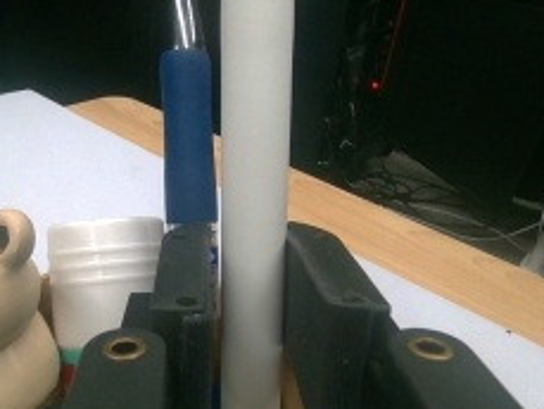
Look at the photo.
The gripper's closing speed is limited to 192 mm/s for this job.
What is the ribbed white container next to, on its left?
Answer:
A tan, rounded object
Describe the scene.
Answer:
A dark gripper's two jaws are on either side of an upright white cylinder. A blue-handled object, a ribbed white container and a tan rounded object are to the left, over a table with a white surface and a wood-coloured edge. The background is dark, with some loose cables on the right.
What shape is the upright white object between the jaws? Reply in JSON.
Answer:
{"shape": "cylinder"}
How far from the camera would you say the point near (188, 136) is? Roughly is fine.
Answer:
Looks like 10cm.
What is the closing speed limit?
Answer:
192 mm/s
